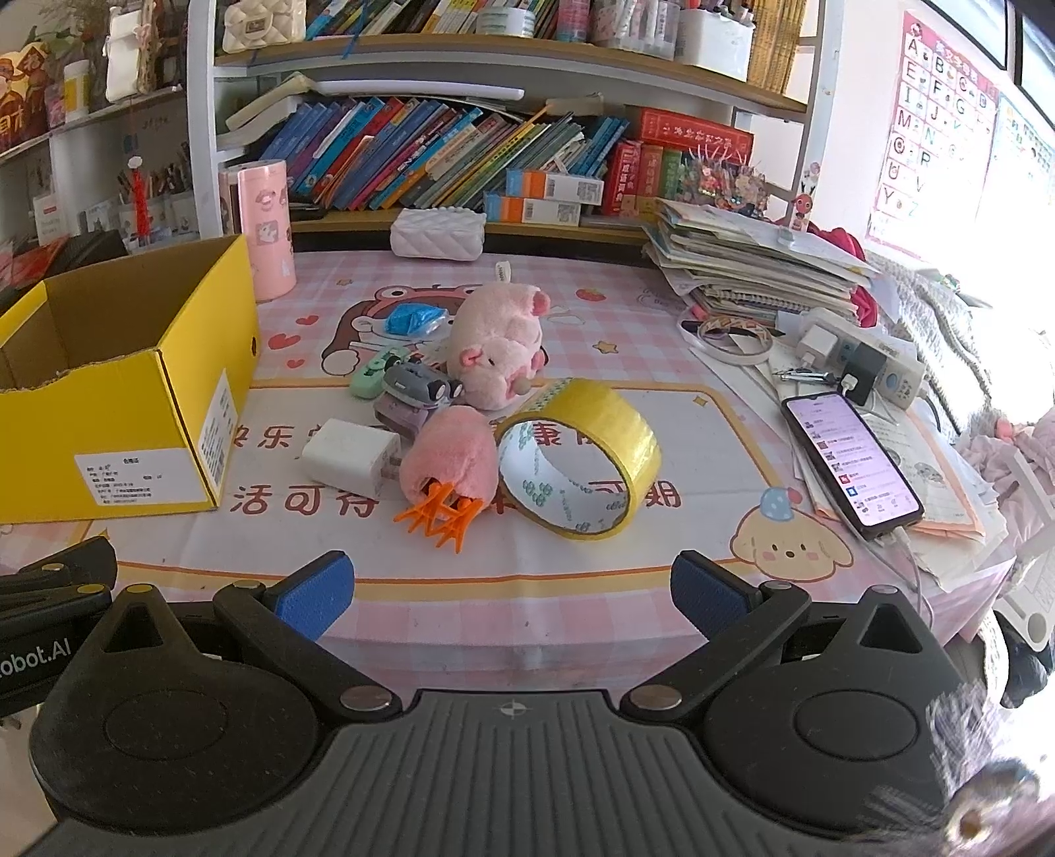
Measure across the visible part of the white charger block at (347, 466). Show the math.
Real span ≈ 4.5 cm
Edge pixels: (339, 491), (362, 424)
Span in pixels = √((362 - 339)² + (491 - 424)²) = 71 px
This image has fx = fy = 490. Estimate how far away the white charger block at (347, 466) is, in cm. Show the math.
Distance from the camera = focal length × real span / span in pixels = 490 × 4.5 / 71 = 31.1 cm
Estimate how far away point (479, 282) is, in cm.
59.3
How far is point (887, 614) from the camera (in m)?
0.07
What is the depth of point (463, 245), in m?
0.62
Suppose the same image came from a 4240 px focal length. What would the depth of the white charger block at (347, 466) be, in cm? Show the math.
Distance from the camera = focal length × real span / span in pixels = 4240 × 4.5 / 71 = 268.7 cm
